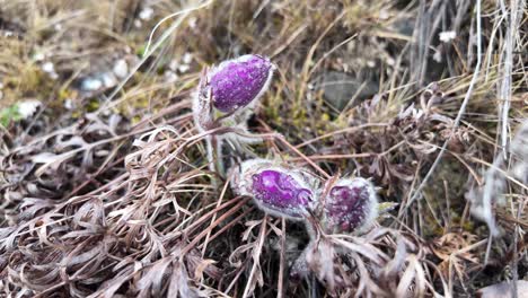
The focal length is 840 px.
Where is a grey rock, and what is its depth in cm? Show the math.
Position in the image: (345, 88)
Edge pixels: (319, 88), (378, 89)
Size in pixels = √((378 - 319)² + (89 - 88)²) = 59 px
Physical size ≈ 3.8 cm
Depth = focal length × physical size / size in pixels = 840 × 3.8 / 59 = 54.1 cm
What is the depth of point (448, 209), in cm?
48.8
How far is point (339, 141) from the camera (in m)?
0.498
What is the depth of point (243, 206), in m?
0.459
